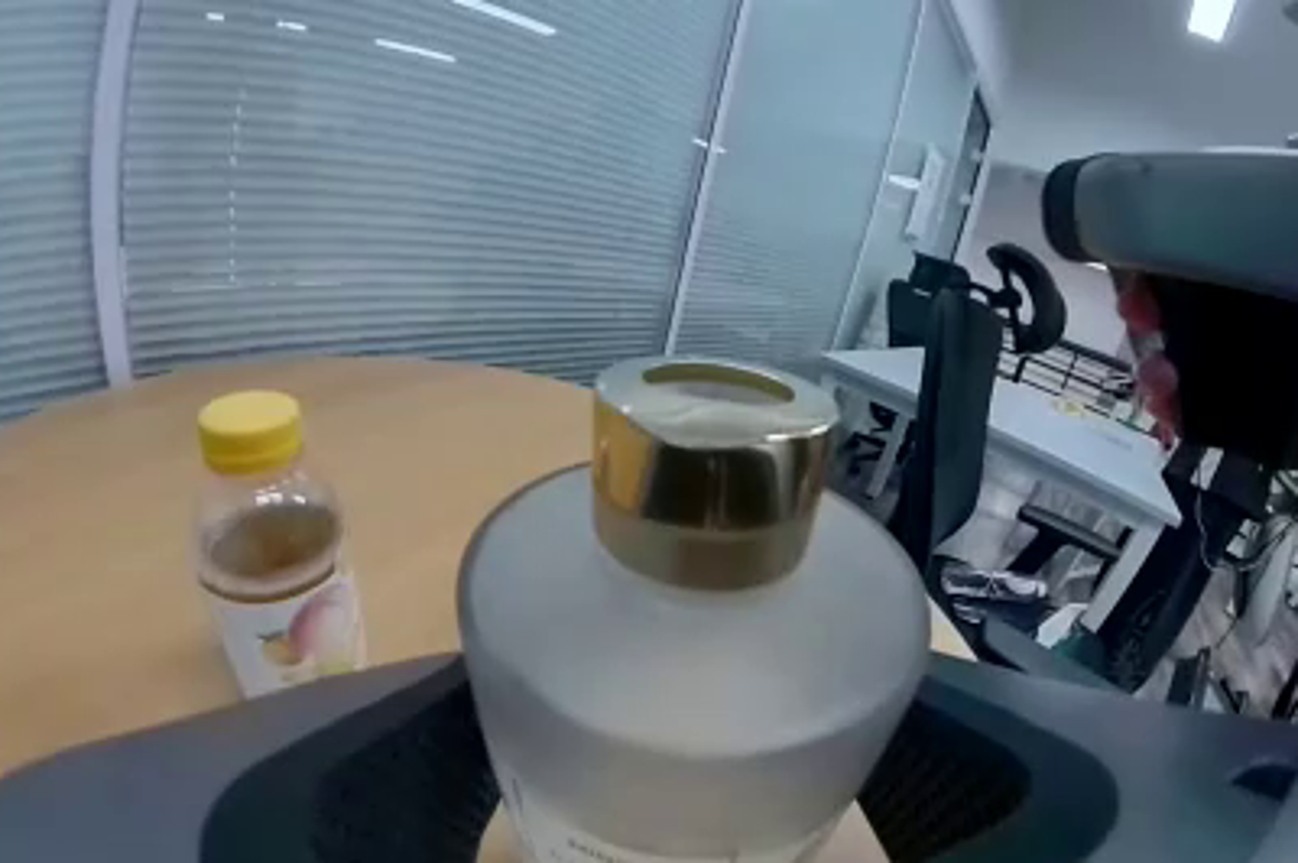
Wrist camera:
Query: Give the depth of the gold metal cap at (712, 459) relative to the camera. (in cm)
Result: The gold metal cap at (712, 459) is at a depth of 4.6 cm.
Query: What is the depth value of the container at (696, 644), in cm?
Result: The distance from the camera to the container at (696, 644) is 5.3 cm.
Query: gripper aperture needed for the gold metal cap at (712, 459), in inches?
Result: The breadth of the gold metal cap at (712, 459) is about 1.0 in.
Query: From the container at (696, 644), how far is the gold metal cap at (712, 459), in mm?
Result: Straight-line distance, the container at (696, 644) to the gold metal cap at (712, 459): 23 mm.
